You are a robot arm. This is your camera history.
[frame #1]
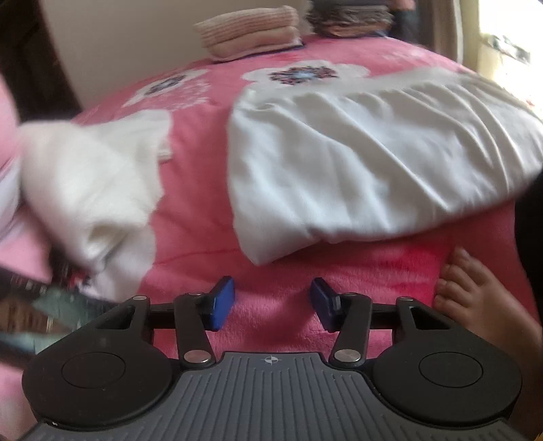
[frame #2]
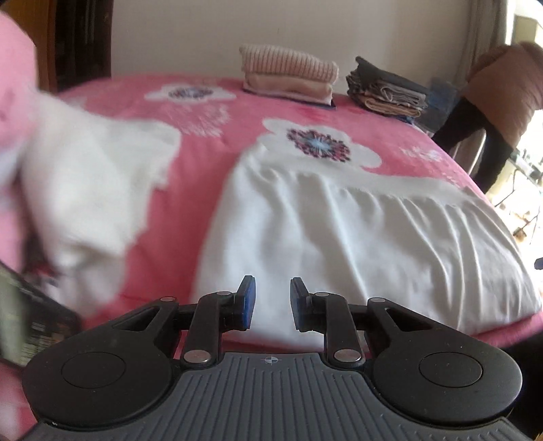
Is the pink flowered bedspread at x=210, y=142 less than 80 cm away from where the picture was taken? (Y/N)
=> Y
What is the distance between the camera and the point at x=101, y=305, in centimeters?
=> 16.5 cm
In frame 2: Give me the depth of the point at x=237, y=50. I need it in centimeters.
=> 130.8 cm
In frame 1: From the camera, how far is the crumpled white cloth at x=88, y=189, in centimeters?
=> 16.5 cm
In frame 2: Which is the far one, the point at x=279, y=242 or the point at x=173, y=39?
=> the point at x=173, y=39
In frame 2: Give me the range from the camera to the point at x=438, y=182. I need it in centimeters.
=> 37.8 cm
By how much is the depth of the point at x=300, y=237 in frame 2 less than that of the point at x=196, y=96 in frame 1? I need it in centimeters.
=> 17.4 cm
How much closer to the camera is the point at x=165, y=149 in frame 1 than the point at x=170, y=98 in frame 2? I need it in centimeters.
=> 27.5 cm
